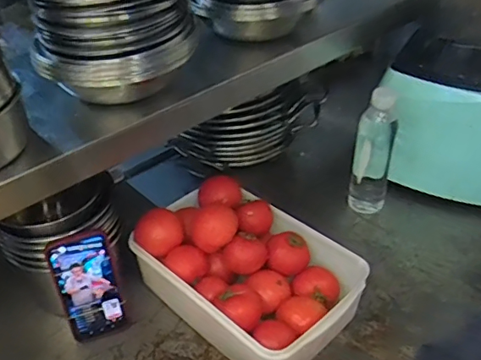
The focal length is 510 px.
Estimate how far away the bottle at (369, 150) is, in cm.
80.6
